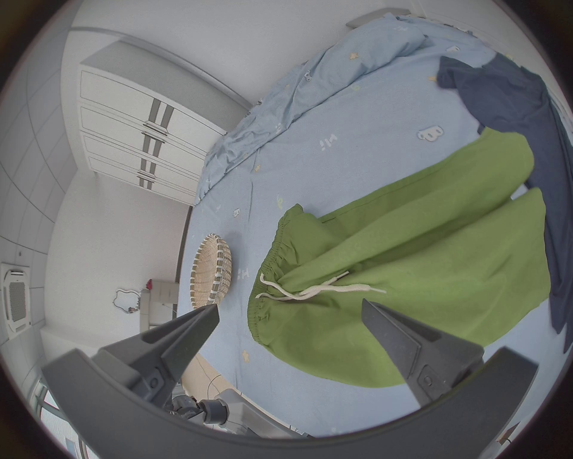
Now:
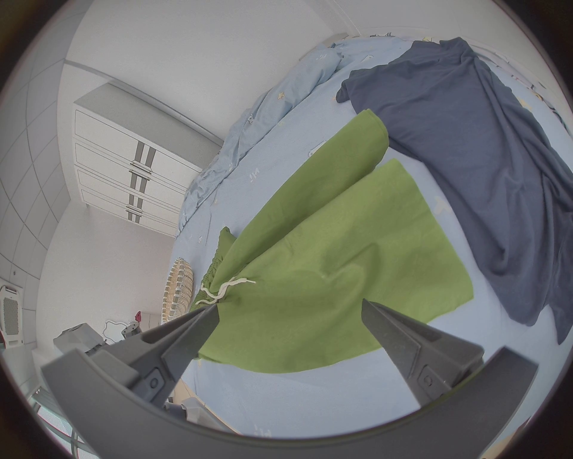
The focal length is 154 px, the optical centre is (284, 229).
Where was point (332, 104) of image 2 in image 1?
[431, 85]
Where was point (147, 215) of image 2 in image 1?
[160, 181]
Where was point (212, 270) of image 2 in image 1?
[276, 257]
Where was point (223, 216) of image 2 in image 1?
[277, 188]
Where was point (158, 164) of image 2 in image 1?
[175, 124]
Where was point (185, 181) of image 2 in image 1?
[205, 144]
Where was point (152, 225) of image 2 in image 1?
[166, 192]
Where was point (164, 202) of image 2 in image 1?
[180, 167]
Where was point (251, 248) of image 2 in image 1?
[389, 249]
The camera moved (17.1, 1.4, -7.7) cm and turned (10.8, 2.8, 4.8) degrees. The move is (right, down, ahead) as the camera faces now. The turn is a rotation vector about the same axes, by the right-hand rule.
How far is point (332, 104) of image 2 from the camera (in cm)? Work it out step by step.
Match in image 1: (431, 85)
Lens distortion: too large to triangulate
Depth ~ 33.0 cm
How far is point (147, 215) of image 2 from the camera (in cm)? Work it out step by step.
Match in image 1: (160, 181)
Lens distortion: too large to triangulate
Depth ~ 165.9 cm
